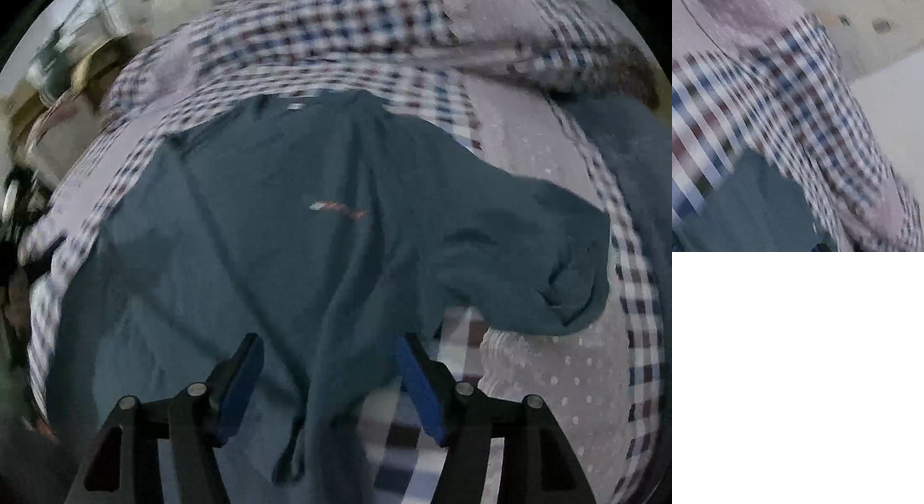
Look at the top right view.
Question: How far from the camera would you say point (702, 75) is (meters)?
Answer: 0.368 m

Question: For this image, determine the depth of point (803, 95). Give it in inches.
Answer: 25.8 in

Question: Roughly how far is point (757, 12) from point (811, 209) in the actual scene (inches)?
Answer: 20.2 in

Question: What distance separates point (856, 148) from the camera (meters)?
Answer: 0.757 m

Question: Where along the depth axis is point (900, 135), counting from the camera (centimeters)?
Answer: 124.1 cm

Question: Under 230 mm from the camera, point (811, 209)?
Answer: no

